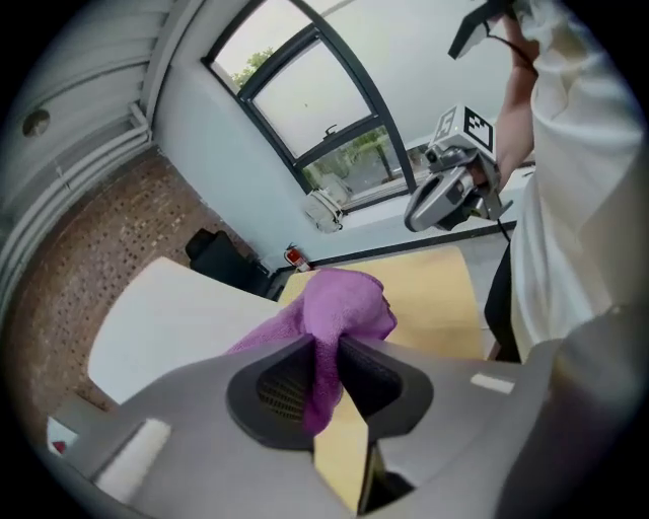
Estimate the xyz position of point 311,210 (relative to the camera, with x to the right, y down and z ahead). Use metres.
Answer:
(-0.106, -0.438, 1.331)

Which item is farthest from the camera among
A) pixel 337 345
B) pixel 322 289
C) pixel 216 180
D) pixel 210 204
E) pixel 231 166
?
pixel 210 204

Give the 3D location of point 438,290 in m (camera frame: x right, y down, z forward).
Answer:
(0.251, 0.069, 0.285)

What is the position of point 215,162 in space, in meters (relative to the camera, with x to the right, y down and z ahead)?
(-1.047, -0.936, 1.153)

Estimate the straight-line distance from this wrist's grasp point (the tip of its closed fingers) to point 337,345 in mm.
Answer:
14

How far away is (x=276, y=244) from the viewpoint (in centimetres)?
183.7

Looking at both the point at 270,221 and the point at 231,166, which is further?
the point at 270,221

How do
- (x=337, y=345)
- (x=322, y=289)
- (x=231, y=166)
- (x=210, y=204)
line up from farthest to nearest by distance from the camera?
(x=210, y=204) > (x=231, y=166) > (x=322, y=289) > (x=337, y=345)

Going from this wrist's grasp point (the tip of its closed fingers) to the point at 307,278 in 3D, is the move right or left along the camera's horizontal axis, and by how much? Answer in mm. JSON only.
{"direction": "left", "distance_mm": 69}

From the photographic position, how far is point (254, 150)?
40.21 inches

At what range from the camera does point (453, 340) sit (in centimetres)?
20.8

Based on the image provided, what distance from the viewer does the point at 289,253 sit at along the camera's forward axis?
1.616 m

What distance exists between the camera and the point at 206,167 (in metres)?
1.213

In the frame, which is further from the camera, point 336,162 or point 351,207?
point 351,207

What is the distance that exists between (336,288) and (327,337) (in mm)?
38

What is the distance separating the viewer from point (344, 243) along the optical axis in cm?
150.7

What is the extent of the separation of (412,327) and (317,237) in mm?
1343

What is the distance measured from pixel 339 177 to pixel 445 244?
1.153 meters

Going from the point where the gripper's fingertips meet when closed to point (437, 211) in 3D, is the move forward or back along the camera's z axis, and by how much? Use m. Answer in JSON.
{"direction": "forward", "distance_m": 0.052}

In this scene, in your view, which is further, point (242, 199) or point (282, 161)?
point (242, 199)

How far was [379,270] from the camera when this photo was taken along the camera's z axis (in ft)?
1.367

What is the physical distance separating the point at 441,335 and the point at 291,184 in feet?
4.815

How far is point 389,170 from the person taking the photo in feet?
3.907

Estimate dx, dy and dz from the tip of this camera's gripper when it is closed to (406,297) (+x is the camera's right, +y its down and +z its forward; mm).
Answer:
(182, 35, 212)

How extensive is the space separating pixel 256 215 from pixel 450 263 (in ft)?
5.562

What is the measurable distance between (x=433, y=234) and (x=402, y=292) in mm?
1108

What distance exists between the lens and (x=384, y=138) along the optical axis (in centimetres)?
99.3
